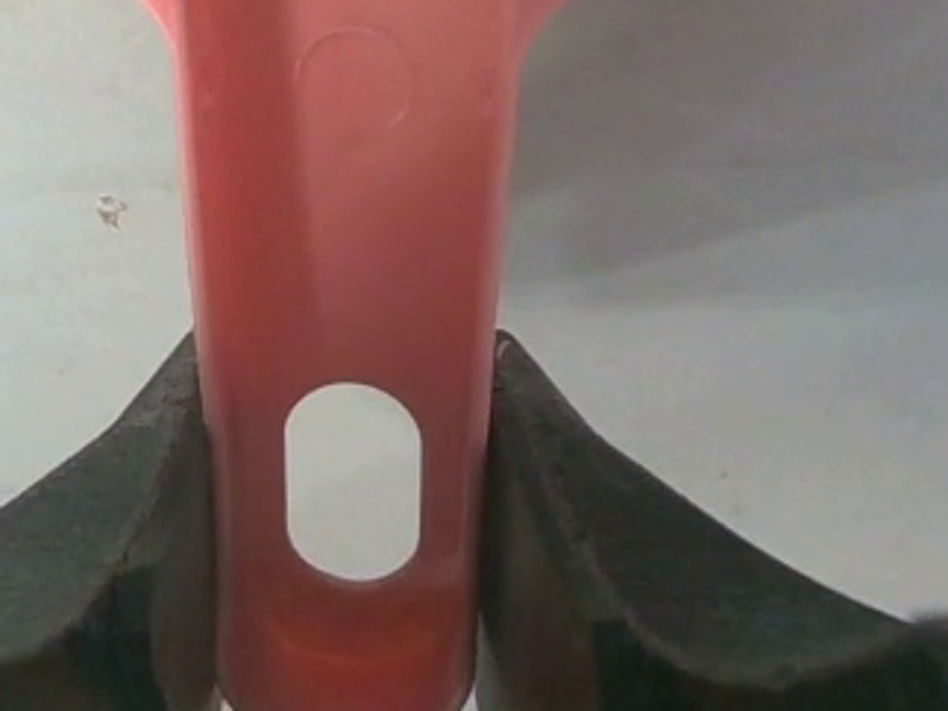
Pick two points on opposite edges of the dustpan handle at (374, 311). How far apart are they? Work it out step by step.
Real size ≈ 2.5 cm
Endpoints: (198, 315), (494, 309)
Apparent size = √((494 - 198)² + (315 - 309)²) = 296 px
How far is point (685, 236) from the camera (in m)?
0.152
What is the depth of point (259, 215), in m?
0.103
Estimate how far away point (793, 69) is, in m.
0.137
